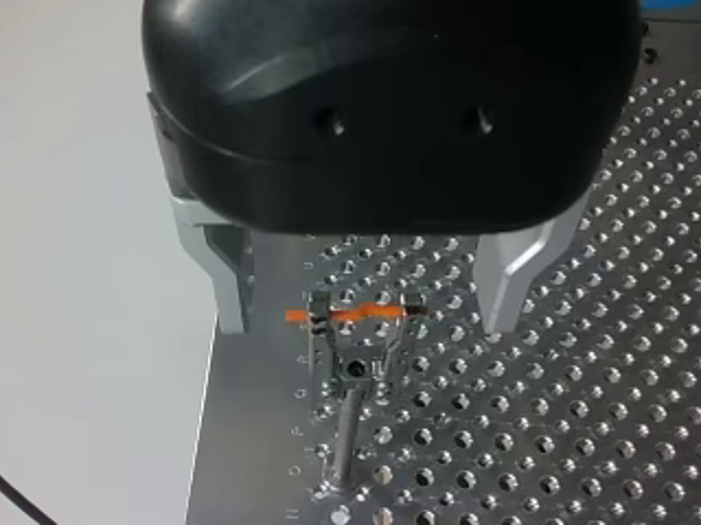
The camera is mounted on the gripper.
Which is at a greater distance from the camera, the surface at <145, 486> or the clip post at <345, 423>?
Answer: The surface at <145, 486>.
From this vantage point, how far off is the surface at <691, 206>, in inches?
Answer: Approximately 17in.
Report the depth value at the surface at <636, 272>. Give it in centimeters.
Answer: Approximately 40cm.
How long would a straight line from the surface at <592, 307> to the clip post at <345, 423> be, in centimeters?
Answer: Approximately 19cm.
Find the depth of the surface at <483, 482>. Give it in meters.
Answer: Approximately 0.32m.
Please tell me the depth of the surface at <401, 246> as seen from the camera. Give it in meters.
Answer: Approximately 0.40m.
